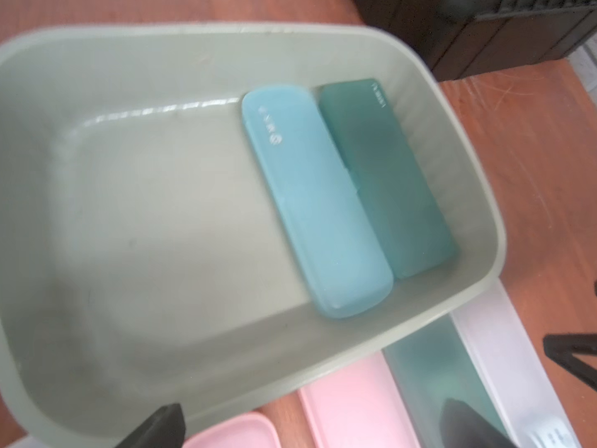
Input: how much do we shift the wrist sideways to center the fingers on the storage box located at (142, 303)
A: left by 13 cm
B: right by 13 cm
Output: A
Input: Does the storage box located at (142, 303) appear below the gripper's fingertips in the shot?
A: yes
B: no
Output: B
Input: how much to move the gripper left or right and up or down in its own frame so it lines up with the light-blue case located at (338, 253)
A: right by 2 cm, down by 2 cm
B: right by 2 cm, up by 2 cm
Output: A
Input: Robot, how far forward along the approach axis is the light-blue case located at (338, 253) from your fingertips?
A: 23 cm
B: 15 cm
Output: B
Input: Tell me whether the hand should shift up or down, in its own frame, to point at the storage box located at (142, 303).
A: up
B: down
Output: B
